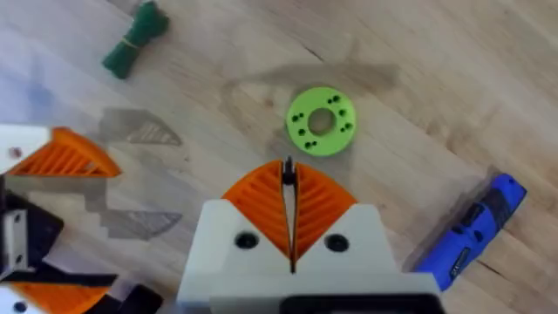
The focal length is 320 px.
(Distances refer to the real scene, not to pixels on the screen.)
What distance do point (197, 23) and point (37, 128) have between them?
218 mm

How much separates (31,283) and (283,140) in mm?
295

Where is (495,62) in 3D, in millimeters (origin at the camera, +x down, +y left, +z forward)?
(-118, -278, 416)

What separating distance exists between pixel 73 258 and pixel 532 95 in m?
0.682

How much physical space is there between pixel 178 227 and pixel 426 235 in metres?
0.363

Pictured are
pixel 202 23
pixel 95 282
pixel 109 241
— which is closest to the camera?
pixel 95 282

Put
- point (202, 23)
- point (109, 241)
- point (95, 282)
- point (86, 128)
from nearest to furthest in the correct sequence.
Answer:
point (95, 282) < point (202, 23) < point (86, 128) < point (109, 241)

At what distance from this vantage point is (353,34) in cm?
40.1

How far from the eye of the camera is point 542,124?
0.438 meters

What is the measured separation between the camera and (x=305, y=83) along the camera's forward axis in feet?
1.354

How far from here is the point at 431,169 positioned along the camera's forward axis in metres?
0.448

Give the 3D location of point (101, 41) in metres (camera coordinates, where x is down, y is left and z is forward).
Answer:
(-0.137, 0.223, 0.392)

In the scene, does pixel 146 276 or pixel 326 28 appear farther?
pixel 146 276

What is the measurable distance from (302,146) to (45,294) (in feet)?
0.968

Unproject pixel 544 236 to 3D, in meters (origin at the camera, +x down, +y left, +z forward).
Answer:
(0.127, -0.395, 0.481)

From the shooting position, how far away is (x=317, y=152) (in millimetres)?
415

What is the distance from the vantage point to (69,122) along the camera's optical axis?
1.361 ft

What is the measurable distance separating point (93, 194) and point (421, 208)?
463 mm

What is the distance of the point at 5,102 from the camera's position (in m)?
0.407

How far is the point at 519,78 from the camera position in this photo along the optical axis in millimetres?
422

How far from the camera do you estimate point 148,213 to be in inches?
17.65

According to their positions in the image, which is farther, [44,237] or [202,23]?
[44,237]

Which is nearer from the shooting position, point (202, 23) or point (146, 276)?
point (202, 23)
